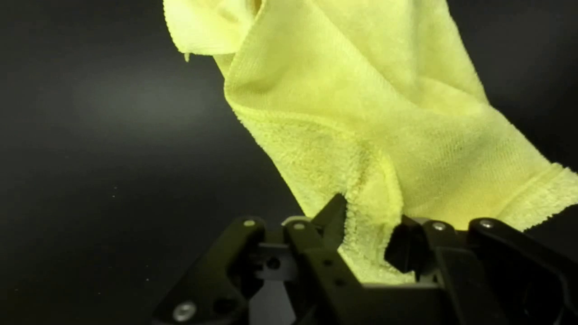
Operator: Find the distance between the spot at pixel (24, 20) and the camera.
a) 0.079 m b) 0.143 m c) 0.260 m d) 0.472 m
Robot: c)
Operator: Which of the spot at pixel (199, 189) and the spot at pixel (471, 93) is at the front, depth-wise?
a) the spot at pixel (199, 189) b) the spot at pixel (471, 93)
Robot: b)
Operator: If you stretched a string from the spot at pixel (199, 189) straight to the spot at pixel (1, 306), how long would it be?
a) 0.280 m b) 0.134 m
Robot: a)
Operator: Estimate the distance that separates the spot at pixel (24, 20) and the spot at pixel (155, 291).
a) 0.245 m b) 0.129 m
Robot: a)
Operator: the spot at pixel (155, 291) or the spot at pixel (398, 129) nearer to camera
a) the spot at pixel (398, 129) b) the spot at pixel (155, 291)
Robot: a)
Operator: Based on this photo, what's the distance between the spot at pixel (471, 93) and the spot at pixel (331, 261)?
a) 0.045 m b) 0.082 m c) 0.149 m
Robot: c)
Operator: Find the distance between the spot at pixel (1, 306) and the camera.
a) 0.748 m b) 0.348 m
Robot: b)
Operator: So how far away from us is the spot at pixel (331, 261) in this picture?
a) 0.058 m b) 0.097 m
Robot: b)
